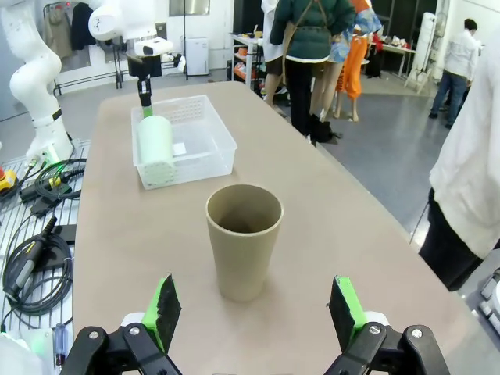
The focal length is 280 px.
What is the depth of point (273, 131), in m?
0.798
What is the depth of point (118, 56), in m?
3.250
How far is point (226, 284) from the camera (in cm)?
36.7
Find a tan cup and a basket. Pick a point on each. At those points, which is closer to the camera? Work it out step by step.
Tan cup: at (244, 212), depth ≈ 36.6 cm
Basket: at (201, 141), depth ≈ 73.7 cm
Depths: 36.6 < 73.7
Closer: tan cup
